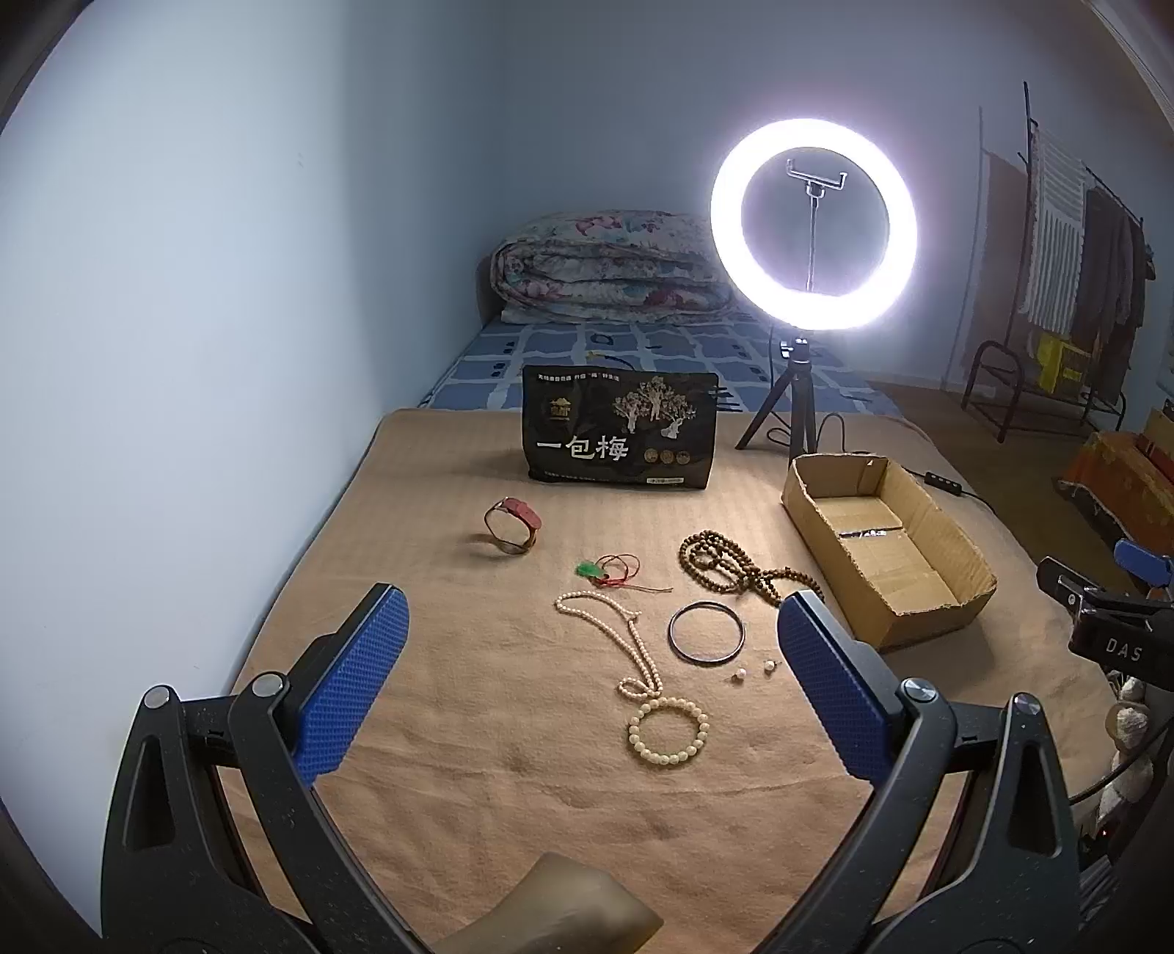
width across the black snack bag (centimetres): 14.2
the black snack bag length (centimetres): 23.5
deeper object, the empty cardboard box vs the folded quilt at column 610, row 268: folded quilt
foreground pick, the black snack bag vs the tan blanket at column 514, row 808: tan blanket
